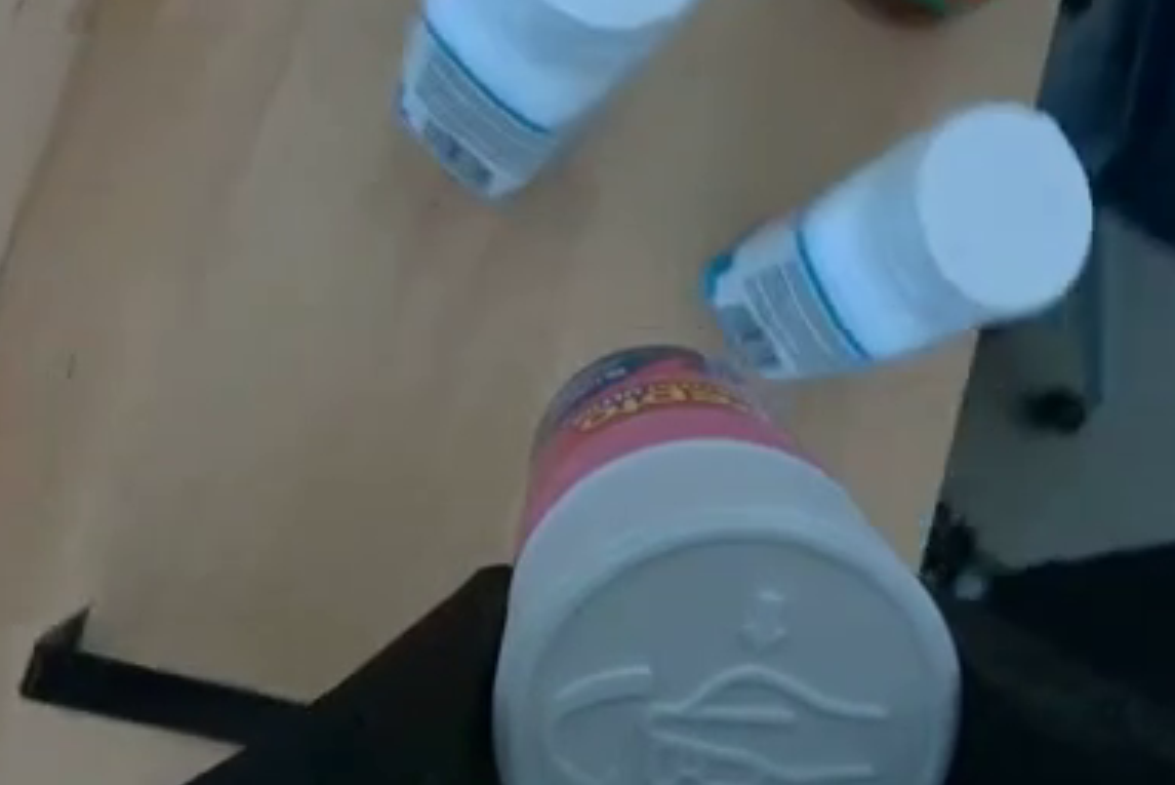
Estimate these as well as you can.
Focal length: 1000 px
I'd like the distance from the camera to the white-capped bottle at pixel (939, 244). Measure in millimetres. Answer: 180 millimetres
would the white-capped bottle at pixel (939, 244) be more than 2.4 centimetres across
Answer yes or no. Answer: Yes
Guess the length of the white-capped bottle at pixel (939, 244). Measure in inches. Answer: 3.5 inches
